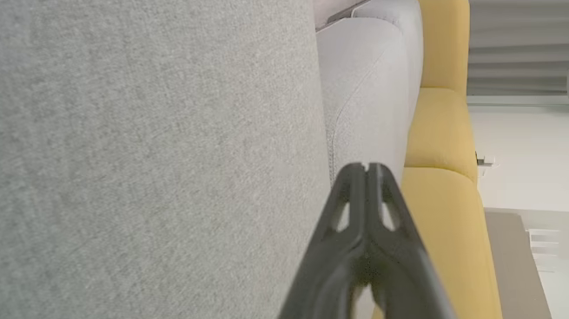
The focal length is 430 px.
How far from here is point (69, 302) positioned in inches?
6.15

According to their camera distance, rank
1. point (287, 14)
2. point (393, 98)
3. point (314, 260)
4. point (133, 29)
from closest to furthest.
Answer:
point (314, 260) < point (133, 29) < point (287, 14) < point (393, 98)

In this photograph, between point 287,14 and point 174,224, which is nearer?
point 174,224

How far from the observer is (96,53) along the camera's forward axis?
0.530ft

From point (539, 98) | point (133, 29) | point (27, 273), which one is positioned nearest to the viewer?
point (27, 273)

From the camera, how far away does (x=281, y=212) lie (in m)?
0.32

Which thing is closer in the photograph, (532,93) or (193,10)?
(193,10)

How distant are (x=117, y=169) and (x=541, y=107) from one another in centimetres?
363.7

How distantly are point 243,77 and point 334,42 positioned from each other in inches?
32.47

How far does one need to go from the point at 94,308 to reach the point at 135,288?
0.02 meters

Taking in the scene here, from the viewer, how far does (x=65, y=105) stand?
0.15m

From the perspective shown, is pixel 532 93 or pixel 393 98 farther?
pixel 532 93

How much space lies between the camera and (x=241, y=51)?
0.846ft

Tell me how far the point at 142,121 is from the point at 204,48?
0.06 meters

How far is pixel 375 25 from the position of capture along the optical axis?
1336 mm

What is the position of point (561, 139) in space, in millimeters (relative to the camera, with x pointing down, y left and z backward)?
(-131, -1804, -2490)

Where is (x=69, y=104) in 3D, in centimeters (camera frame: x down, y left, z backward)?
(-1.8, 7.0, -15.3)

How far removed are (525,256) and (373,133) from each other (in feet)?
3.82

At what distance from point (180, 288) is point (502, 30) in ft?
12.24

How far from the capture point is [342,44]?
1019mm

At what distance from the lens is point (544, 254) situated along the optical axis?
6.035 feet

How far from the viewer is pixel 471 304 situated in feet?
3.27

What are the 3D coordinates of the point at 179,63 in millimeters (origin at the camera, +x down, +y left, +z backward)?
(-44, 47, -204)
